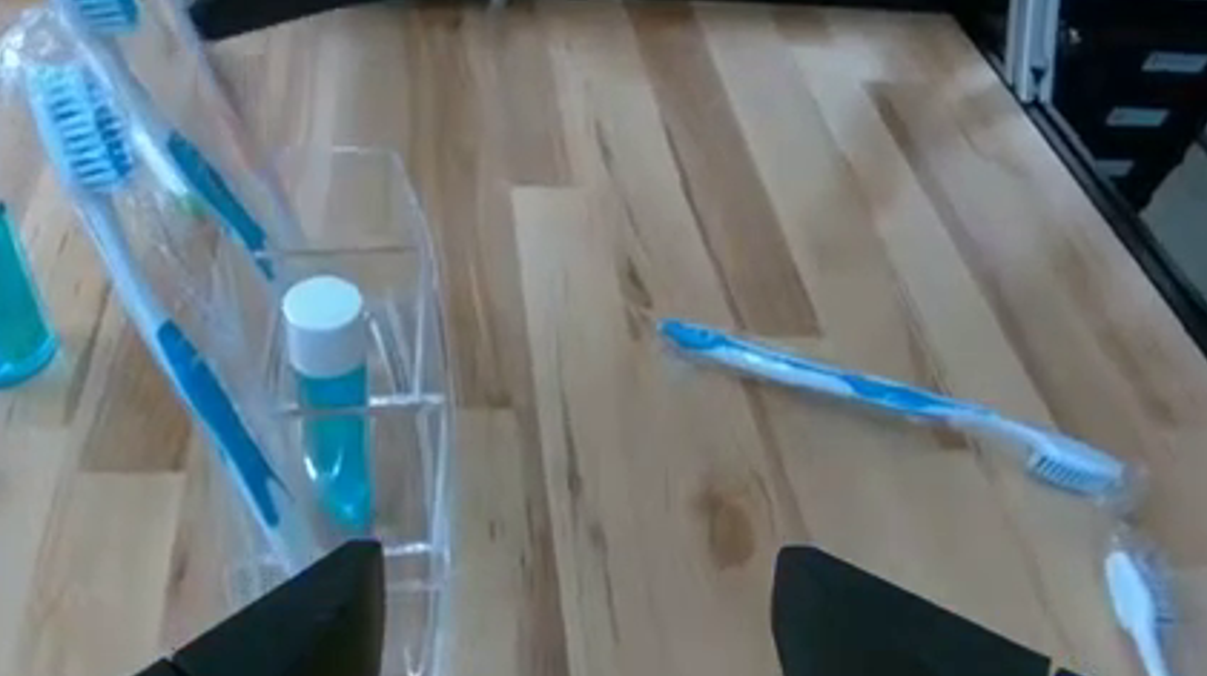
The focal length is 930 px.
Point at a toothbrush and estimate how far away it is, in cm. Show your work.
Position in the image: (1065, 462)
Opposite edges: (667, 320), (1131, 487)
Size in pixels = √((1131 - 667)² + (487 - 320)²) = 493 px
True size ≈ 19.5 cm
Depth = focal length · true size / size in pixels = 930 · 19.5 / 493 = 36.8 cm
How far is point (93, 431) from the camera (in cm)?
34.6
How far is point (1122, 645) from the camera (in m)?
0.33
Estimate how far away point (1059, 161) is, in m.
0.52
